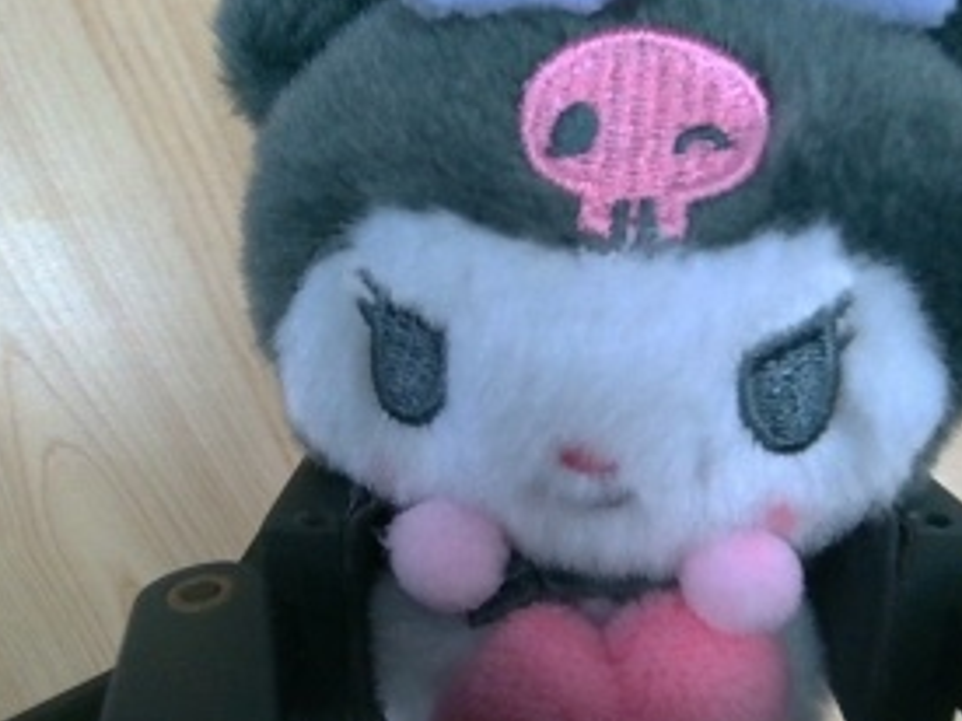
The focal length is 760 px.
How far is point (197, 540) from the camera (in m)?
0.211
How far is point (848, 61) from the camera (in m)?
0.061
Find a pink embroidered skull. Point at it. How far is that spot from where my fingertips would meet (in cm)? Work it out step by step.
Where the fingertips would meet: pixel (580, 453), depth ≈ 11.2 cm
Pink embroidered skull: pixel (641, 103), depth ≈ 6.1 cm
Forward = object depth − fingertip depth = 6.1 − 11.2 = -5.1 cm
Right of the fingertips ≈ 0.1 cm
Down from the fingertips ≈ -3.1 cm
Total distance = √(forward² + right² + down²) = √((-5.1)² + 0.1² + (-3.1)²) = 6.0 cm
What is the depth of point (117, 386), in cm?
20.9
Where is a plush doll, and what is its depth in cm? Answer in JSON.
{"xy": [641, 218], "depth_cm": 6.3}
